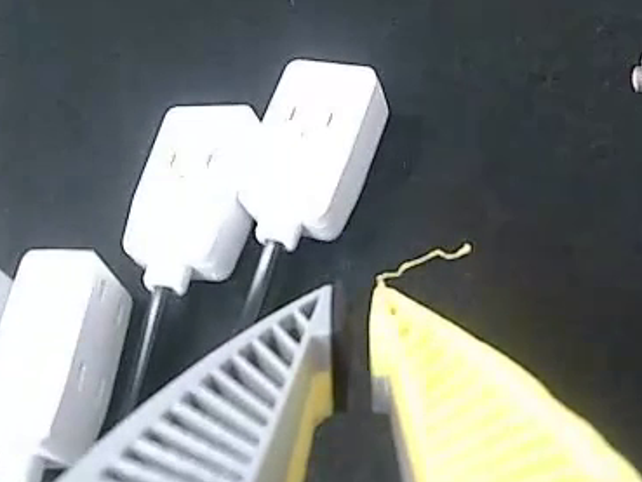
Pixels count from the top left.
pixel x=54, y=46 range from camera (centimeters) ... 32.6
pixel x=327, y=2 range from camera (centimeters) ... 29.9
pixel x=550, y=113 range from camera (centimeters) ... 24.5
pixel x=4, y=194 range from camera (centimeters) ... 29.0
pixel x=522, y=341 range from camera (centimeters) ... 21.0
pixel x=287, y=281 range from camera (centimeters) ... 23.8
